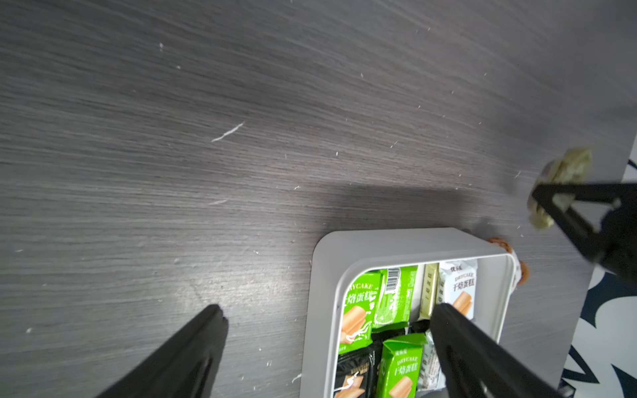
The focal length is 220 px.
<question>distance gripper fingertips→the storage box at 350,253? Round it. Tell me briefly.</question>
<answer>approx 0.07 metres</answer>
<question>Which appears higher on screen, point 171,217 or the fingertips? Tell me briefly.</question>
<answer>In the image, point 171,217 appears higher than the fingertips.</answer>
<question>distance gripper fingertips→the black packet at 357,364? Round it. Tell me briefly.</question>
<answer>approx 0.13 metres</answer>
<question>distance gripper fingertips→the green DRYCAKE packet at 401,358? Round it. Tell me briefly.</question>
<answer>approx 0.17 metres</answer>
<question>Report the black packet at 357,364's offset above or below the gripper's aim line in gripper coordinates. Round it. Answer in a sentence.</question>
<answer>Go 0.12 metres down.</answer>
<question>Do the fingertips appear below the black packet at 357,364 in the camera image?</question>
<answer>No.</answer>
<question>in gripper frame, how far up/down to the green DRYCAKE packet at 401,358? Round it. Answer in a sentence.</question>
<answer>It's 0.14 metres down.</answer>
